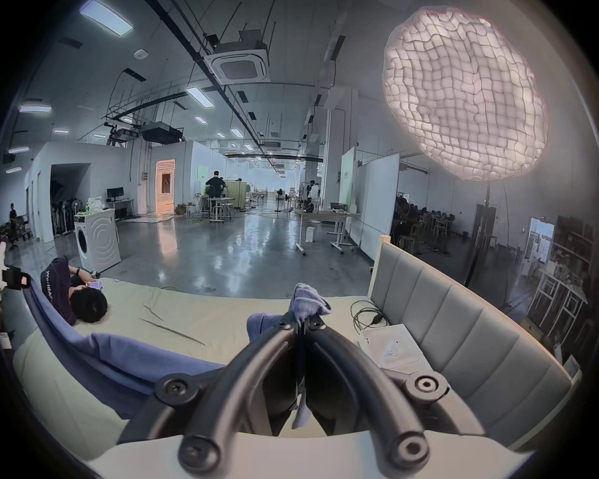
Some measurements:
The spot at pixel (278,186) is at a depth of 21.8 feet.
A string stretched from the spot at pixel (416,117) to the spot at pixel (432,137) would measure 0.4 feet.
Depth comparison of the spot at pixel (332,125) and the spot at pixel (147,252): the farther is the spot at pixel (332,125).
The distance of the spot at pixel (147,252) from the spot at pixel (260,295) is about 8.3 feet.
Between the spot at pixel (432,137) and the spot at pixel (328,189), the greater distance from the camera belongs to the spot at pixel (328,189).
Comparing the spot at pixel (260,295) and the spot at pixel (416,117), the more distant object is the spot at pixel (260,295).
